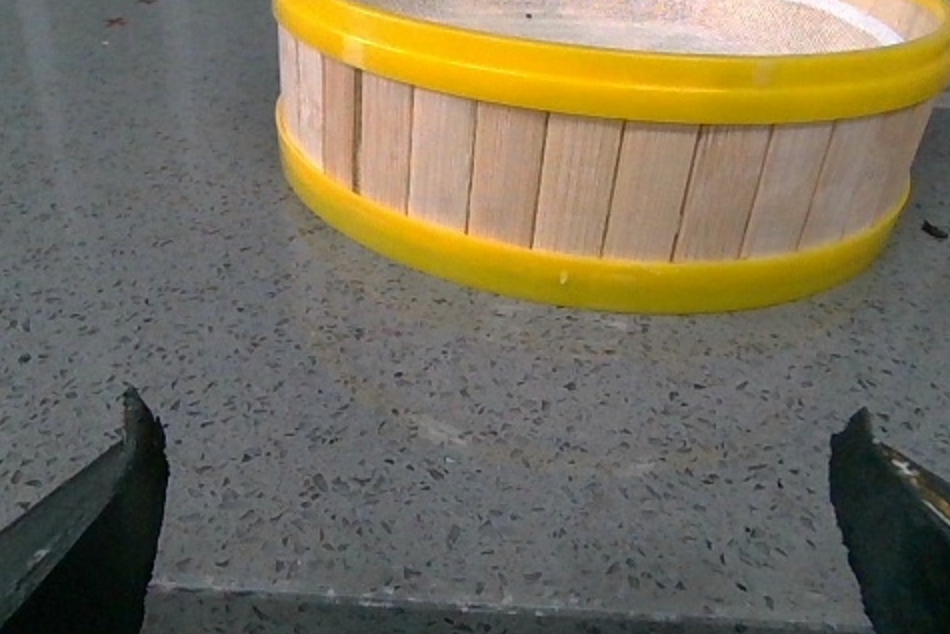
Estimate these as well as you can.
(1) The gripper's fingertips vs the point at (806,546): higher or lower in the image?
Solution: In the image, the gripper's fingertips appear higher than the point at (806,546).
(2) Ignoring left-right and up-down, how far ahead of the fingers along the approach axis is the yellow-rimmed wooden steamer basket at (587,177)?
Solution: It's 10.6 cm.
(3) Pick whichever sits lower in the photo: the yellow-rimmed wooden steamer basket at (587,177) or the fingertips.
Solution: The fingertips are lower in the photo.
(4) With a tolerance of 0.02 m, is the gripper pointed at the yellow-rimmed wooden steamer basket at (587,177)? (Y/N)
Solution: N.
